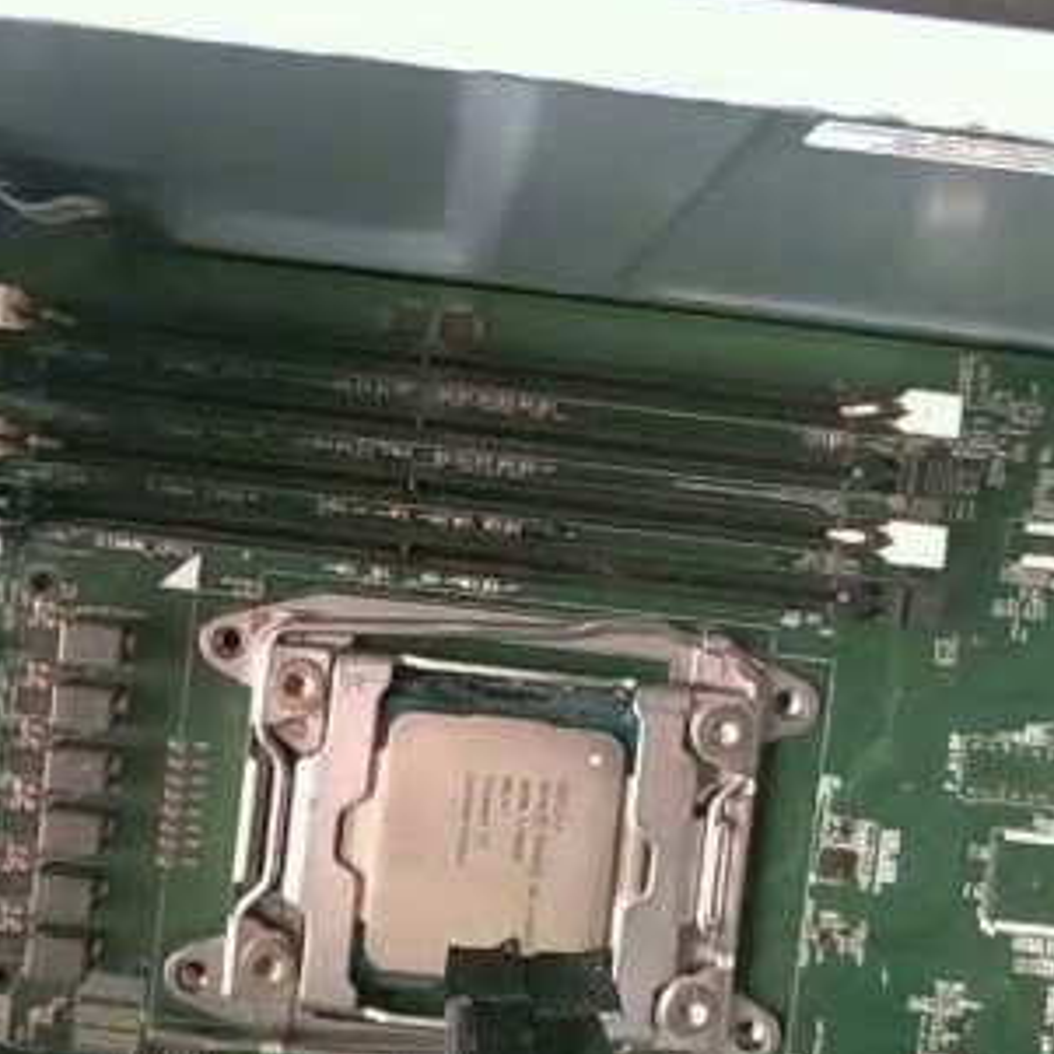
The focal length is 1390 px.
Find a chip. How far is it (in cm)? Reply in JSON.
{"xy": [481, 845], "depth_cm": 22.7}
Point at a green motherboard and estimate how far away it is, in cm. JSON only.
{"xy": [1048, 593], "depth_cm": 23.7}
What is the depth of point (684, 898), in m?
0.230
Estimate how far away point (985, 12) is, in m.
0.085
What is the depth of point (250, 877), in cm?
23.0
